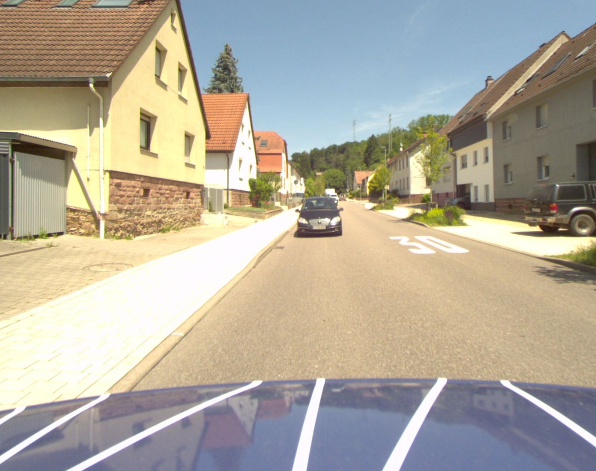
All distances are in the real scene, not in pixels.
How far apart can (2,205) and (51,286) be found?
13.1 feet

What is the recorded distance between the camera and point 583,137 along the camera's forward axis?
15.0 metres

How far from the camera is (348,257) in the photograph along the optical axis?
9.78m

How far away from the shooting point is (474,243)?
11.5 metres

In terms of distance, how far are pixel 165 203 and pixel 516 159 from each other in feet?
65.5

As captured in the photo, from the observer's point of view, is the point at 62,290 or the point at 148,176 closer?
the point at 62,290

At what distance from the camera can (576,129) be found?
50.5ft

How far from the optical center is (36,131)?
10459mm

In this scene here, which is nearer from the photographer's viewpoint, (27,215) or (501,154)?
(27,215)

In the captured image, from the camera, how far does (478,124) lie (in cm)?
2485

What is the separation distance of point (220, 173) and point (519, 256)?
19.4 metres

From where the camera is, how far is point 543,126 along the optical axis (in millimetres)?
18355

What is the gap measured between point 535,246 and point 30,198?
44.9 ft

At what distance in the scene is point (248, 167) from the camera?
2838 cm

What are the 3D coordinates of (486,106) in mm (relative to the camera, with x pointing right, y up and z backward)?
(14160, 9635, -25199)

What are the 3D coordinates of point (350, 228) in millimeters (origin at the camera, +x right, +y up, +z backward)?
(2736, 376, -18106)

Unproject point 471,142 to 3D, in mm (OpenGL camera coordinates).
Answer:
(13536, 7257, -26513)

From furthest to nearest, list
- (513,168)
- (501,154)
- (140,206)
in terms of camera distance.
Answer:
1. (501,154)
2. (513,168)
3. (140,206)

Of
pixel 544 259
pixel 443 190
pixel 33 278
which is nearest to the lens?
pixel 33 278

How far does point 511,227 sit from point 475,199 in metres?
12.7

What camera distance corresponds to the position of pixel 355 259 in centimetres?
957

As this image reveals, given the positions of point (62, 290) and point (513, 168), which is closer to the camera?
point (62, 290)

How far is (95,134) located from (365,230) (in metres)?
11.7
